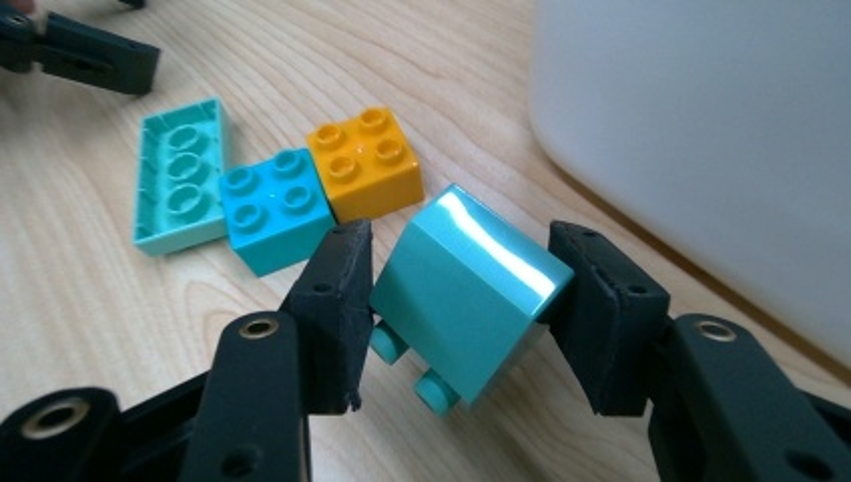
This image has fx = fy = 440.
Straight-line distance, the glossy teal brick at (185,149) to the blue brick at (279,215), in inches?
2.5 in.
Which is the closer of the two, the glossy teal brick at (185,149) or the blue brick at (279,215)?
The blue brick.
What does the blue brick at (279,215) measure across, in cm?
3.1 cm.
